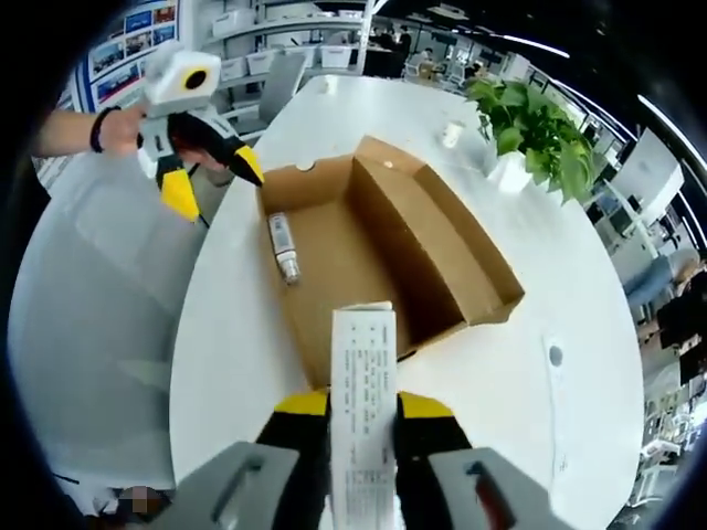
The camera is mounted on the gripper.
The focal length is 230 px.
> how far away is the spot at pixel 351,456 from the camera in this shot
0.076 m
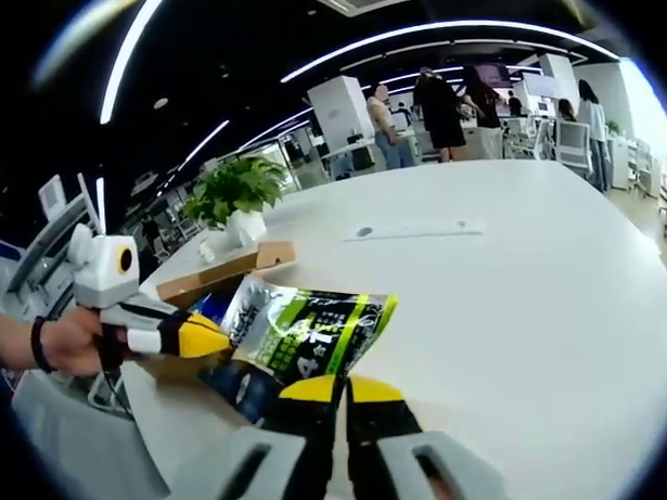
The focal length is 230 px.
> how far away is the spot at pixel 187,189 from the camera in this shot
5.241 m
